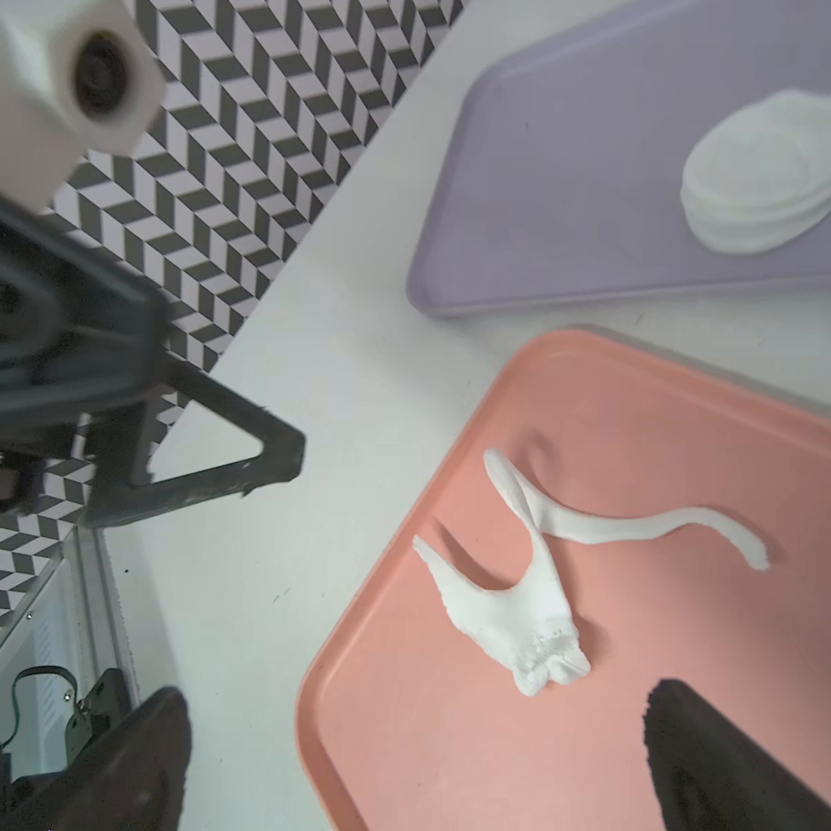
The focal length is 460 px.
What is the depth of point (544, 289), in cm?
27.9
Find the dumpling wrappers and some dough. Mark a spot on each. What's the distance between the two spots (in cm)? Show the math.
Dumpling wrappers: at (767, 181), depth ≈ 20.2 cm
Dough: at (518, 611), depth ≈ 21.7 cm
Difference in the image plane ≈ 20.7 cm
Depth difference = 21.7 - 20.2 = 1.5 cm
Distance = √(difference in the image plane² + depth difference²) = √(20.7² + 1.5²) = 20.8 cm
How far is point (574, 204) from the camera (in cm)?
29.0
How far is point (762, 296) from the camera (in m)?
0.21
